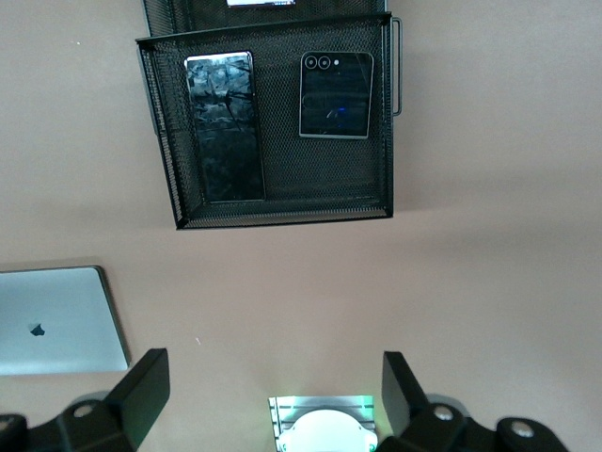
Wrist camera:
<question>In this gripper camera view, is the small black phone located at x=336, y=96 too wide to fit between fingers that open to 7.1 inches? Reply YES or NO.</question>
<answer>NO</answer>
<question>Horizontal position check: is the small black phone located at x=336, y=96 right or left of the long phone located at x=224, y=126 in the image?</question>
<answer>right</answer>
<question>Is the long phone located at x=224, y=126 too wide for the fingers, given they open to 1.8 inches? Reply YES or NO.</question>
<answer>YES</answer>
